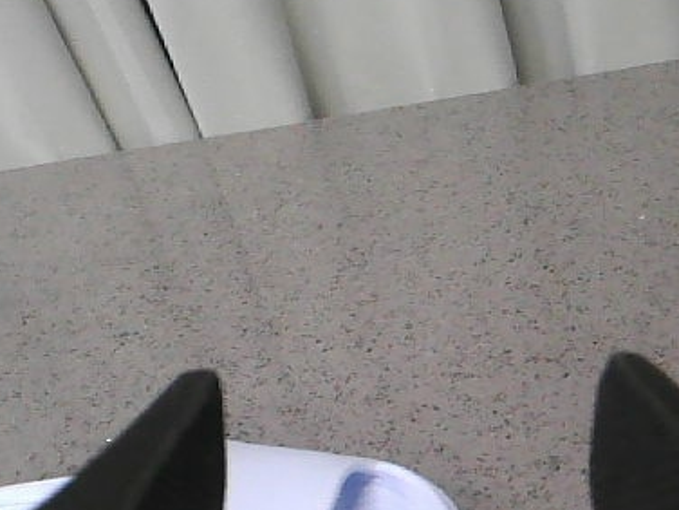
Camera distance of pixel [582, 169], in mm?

Around 544 mm

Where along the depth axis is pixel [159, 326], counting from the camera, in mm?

Around 532 mm

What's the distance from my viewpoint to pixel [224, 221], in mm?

Around 614 mm

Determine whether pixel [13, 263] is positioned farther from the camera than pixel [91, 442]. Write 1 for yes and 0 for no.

1

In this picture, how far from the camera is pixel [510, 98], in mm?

Around 653 mm

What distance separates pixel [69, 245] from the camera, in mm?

Around 646 mm

